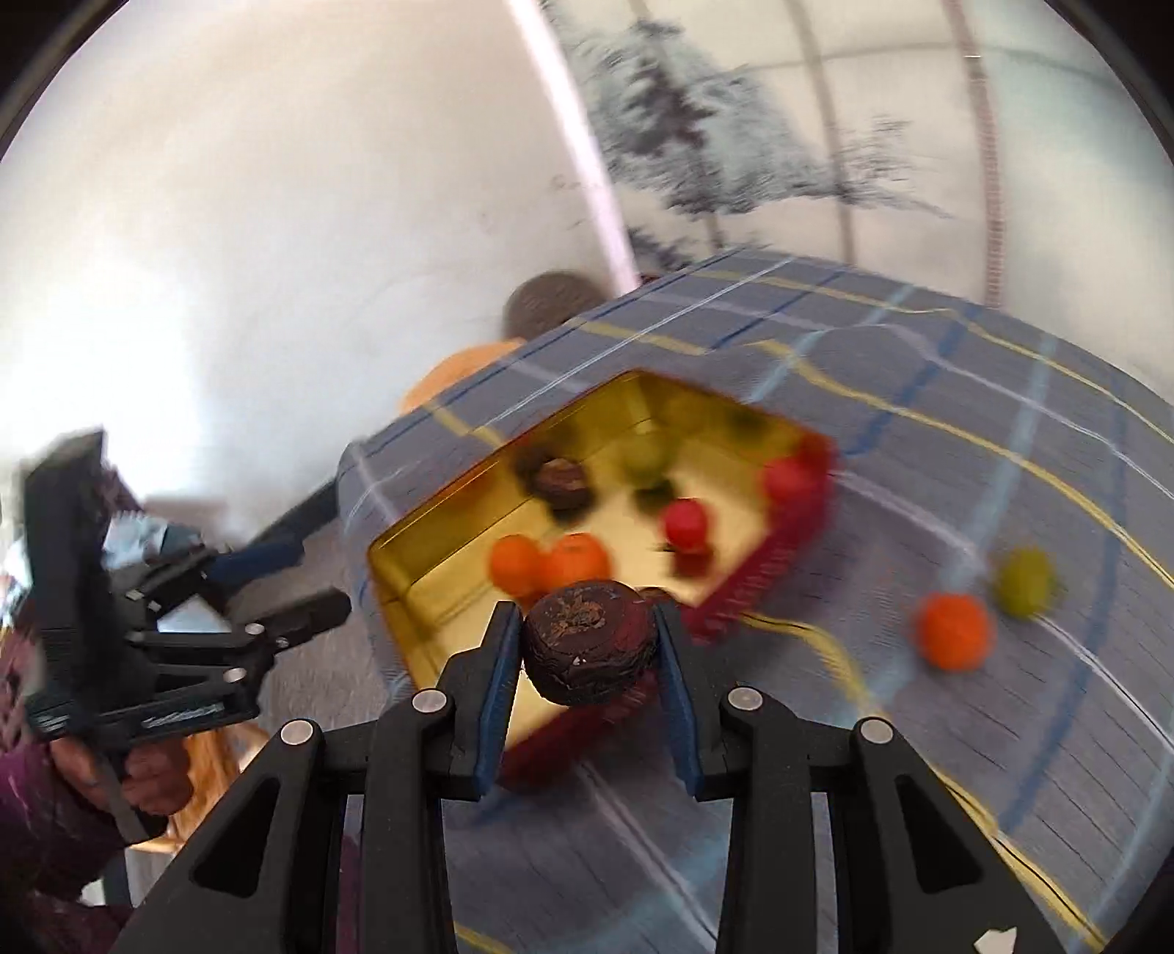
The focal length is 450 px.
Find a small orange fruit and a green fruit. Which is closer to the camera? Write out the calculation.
Small orange fruit: at (577, 558), depth ≈ 23.0 cm
Green fruit: at (646, 455), depth ≈ 27.7 cm
Comparison: 23.0 < 27.7
Closer: small orange fruit
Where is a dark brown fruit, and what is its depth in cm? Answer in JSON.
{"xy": [588, 637], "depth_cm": 10.3}
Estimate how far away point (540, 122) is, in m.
1.287
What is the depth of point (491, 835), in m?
0.135
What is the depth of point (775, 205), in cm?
99.2
